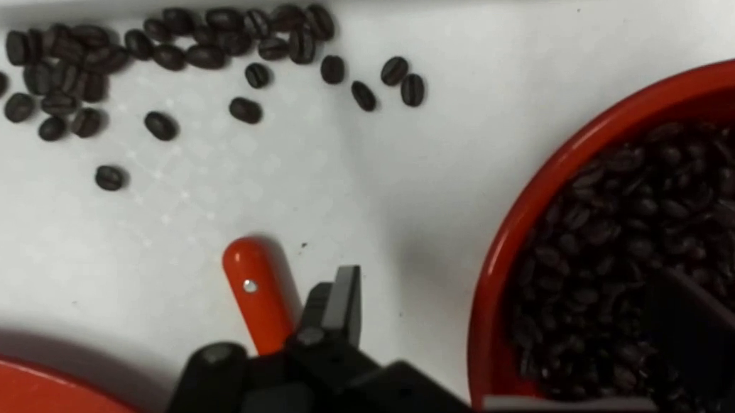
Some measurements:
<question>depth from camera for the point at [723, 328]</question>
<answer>4.4 inches.</answer>
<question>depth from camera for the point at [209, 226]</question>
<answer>7.9 inches.</answer>
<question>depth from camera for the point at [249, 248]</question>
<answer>7.5 inches.</answer>
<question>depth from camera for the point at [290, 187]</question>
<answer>7.7 inches.</answer>
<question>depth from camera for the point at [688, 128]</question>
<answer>6.9 inches.</answer>
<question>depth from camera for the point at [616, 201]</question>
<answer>6.9 inches.</answer>
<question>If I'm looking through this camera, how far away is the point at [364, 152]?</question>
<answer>7.6 inches.</answer>
